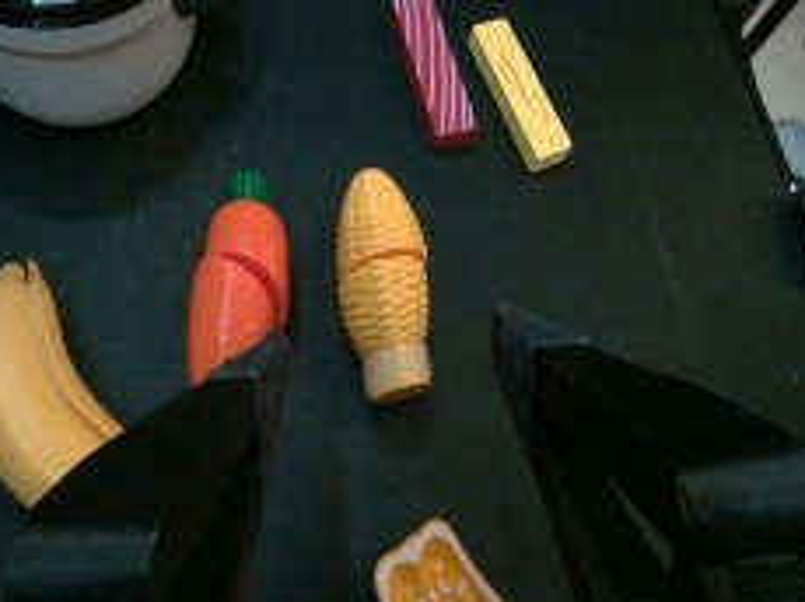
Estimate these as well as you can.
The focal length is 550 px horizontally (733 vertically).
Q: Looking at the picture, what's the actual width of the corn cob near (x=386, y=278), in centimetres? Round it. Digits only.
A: 4
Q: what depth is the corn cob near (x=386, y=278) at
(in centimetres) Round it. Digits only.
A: 22
